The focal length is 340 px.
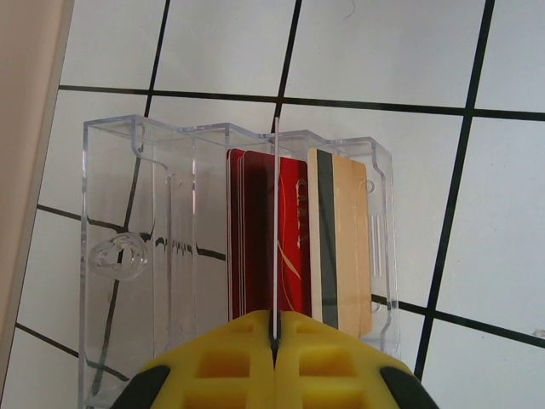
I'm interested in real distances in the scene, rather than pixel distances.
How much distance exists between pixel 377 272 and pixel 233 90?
5.44 inches

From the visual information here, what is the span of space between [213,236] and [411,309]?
11.9 cm

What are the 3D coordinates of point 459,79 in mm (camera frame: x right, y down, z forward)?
(93, -62, 165)

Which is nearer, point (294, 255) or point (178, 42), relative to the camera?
point (294, 255)

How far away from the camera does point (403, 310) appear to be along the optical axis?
16.8cm

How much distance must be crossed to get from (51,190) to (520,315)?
1.051ft

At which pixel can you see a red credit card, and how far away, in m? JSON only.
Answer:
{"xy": [294, 230], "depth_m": 0.136}

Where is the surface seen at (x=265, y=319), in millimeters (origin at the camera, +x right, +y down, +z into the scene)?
(-1, 28, 84)

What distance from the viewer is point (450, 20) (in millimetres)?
168

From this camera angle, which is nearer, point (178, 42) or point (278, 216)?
point (278, 216)

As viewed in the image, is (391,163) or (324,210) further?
(391,163)

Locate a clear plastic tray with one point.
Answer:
(145,247)

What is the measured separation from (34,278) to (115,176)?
116 millimetres

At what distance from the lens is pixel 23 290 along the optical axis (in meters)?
0.28

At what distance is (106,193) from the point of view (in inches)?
9.75

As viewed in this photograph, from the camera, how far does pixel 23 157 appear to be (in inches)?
11.18

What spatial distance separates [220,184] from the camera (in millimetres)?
210

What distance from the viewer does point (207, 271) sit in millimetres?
210

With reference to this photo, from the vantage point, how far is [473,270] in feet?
0.52
